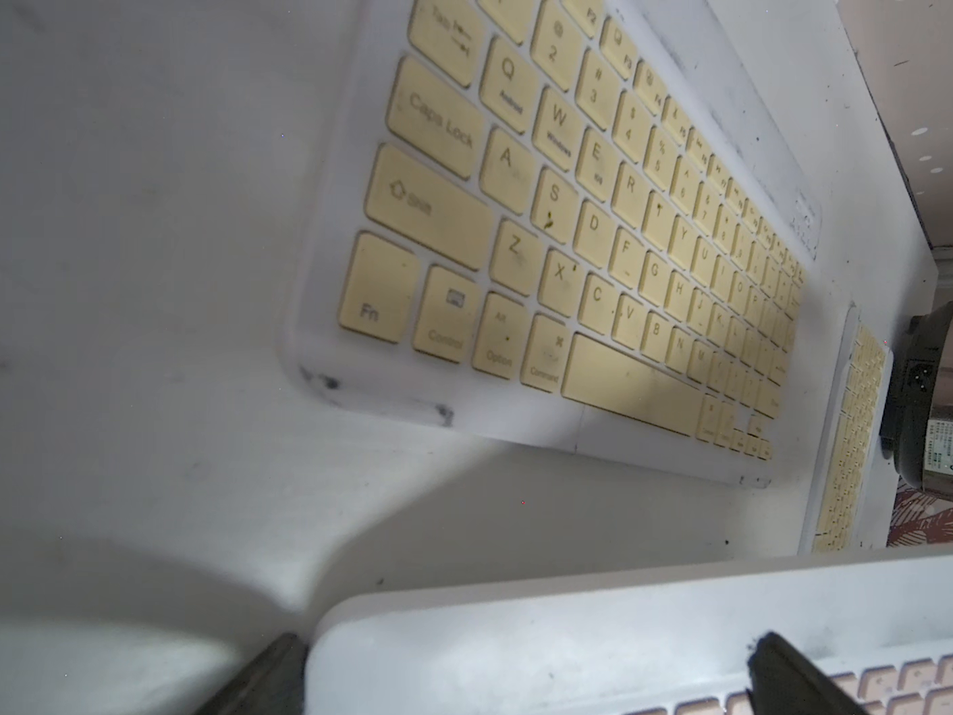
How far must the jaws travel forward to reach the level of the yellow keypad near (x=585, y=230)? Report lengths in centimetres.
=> Around 7.3 centimetres.
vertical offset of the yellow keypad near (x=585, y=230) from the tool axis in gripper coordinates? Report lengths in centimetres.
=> 6.9 centimetres up.
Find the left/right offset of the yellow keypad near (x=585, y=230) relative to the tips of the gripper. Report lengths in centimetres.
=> 1.6 centimetres to the right.
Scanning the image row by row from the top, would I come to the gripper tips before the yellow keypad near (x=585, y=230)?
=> No.
